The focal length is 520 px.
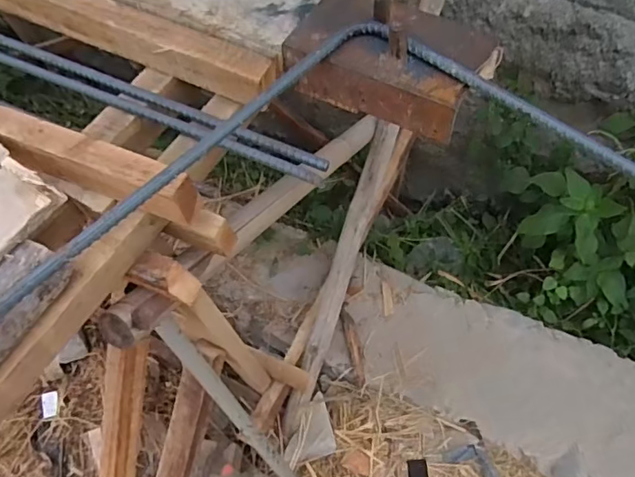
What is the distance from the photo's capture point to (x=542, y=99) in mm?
1600

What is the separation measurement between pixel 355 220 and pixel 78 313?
0.827 metres

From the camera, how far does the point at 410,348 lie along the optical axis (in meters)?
1.414

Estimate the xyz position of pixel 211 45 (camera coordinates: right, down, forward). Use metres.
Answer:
(-0.120, -0.219, 0.589)

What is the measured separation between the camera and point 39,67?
2.094ft

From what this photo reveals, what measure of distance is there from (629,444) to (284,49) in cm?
132.0

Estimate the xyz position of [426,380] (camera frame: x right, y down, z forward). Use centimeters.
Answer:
(29.7, 38.5, 138.5)

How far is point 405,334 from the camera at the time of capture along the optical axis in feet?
4.693

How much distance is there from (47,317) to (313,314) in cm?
93.5

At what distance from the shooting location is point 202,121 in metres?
0.600

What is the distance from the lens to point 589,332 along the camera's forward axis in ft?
5.295

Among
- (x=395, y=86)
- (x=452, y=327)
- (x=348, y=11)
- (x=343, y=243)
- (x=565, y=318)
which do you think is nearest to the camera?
(x=395, y=86)

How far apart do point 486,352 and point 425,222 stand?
0.895 m

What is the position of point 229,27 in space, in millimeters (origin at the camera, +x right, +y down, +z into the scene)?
(-99, -240, 590)

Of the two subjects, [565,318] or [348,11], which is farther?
[565,318]

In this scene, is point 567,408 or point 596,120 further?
point 596,120

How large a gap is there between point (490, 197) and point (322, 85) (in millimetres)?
1601

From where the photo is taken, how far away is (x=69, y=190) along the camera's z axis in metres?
0.572

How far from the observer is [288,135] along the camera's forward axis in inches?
89.67

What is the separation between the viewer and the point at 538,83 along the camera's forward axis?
1.568m

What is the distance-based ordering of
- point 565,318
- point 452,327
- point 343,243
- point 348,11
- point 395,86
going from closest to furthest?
point 395,86, point 348,11, point 343,243, point 452,327, point 565,318

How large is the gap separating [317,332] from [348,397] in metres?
0.224

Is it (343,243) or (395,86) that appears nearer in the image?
(395,86)
